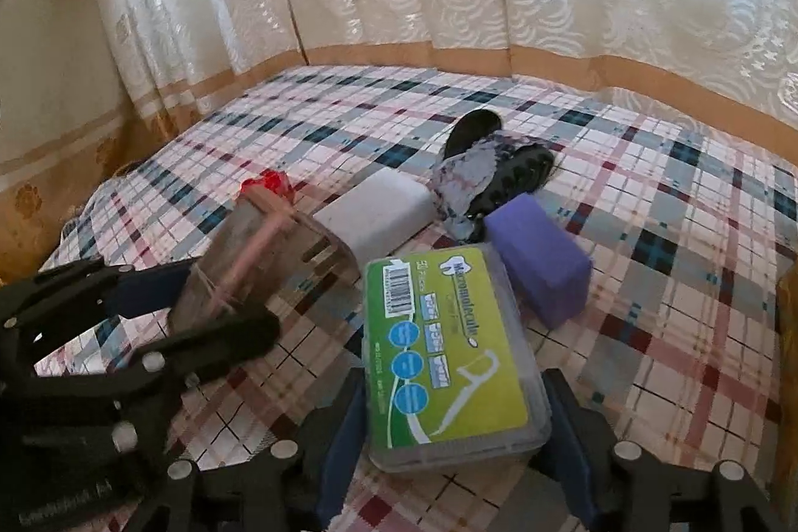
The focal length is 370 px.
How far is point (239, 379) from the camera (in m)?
0.138
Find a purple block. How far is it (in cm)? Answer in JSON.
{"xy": [537, 260], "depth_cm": 12.0}
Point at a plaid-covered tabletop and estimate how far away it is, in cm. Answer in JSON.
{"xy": [662, 239], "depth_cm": 16.7}
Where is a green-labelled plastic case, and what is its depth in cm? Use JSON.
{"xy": [449, 354], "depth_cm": 10.9}
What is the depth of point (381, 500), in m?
0.105
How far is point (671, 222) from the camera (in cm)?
17.4
